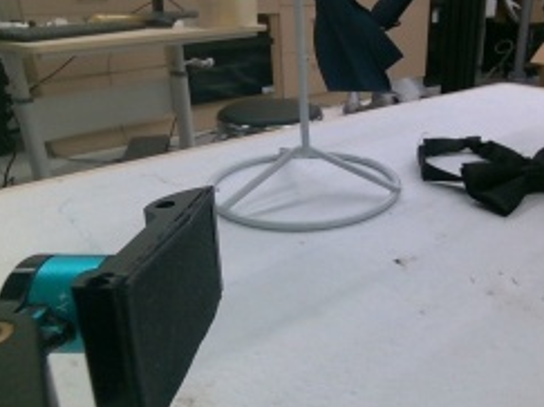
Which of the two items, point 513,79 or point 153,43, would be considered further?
point 513,79

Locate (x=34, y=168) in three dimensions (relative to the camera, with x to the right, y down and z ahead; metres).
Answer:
(-0.775, -0.117, 1.762)

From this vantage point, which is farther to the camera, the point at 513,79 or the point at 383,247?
the point at 513,79

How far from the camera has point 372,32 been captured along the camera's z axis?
0.23 meters

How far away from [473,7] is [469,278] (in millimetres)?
2624

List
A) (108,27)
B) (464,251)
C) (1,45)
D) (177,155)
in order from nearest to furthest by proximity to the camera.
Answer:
(464,251), (177,155), (1,45), (108,27)

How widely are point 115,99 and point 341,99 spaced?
5.523 feet

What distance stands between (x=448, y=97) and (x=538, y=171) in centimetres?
30.5

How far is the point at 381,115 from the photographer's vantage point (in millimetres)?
524

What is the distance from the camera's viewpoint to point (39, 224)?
1.068 feet

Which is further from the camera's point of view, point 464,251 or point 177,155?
point 177,155

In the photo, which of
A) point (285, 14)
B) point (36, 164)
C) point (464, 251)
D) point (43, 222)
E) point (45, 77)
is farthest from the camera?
point (285, 14)

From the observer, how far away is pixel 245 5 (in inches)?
66.35

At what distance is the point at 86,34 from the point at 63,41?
132mm

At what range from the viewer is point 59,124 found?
71.36 inches

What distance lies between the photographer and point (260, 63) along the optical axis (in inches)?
116.07

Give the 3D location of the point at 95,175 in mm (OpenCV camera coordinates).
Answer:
(-133, -22, 400)

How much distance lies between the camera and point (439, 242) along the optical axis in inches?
10.44

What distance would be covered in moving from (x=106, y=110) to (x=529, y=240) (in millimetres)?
1850

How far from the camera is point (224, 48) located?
9.091ft

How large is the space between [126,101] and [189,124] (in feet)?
0.90

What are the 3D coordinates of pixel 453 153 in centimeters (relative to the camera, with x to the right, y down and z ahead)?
(15.7, -4.3, 40.1)

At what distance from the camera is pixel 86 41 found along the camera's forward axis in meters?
1.34
